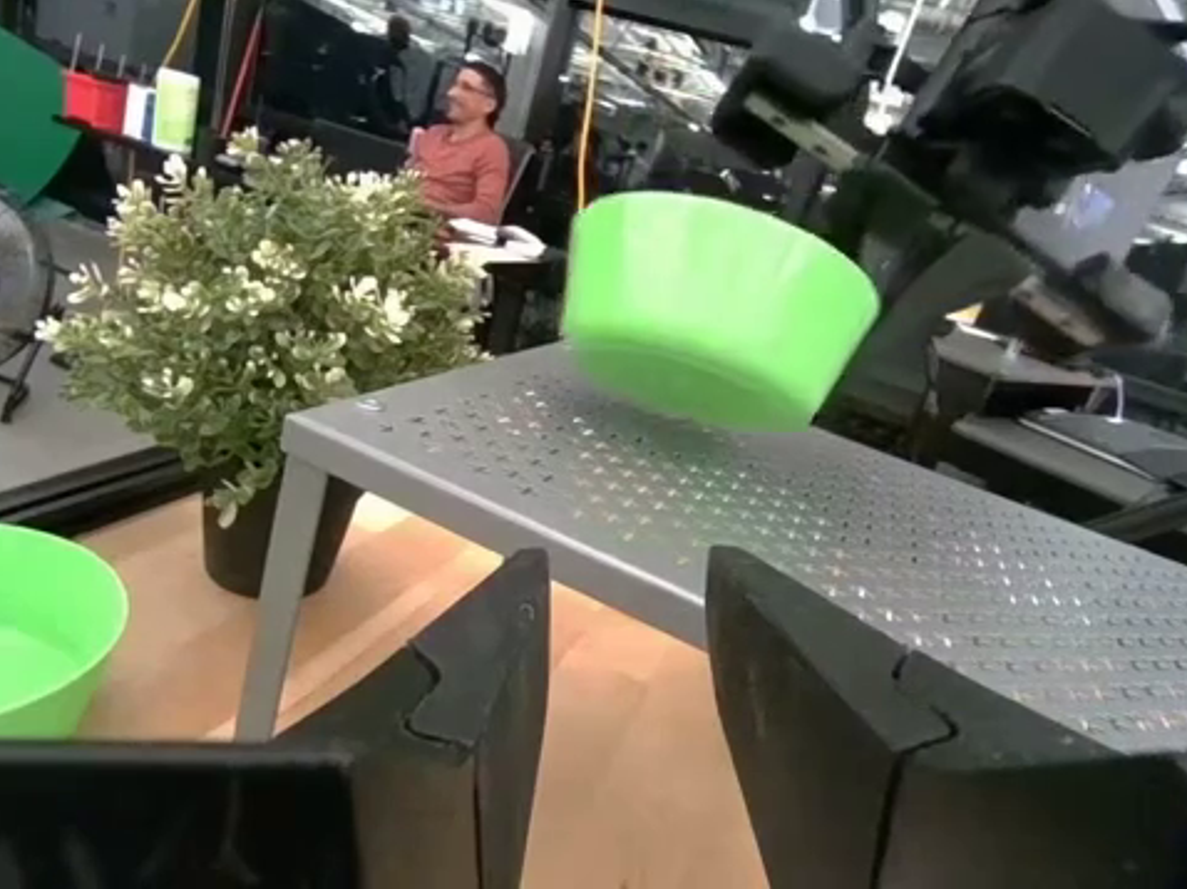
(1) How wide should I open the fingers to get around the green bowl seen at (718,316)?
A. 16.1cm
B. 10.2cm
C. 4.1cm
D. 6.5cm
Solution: B
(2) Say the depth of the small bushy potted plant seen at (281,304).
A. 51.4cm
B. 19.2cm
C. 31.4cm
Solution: C
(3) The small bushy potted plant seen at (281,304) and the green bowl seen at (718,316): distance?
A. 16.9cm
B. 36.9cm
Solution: A
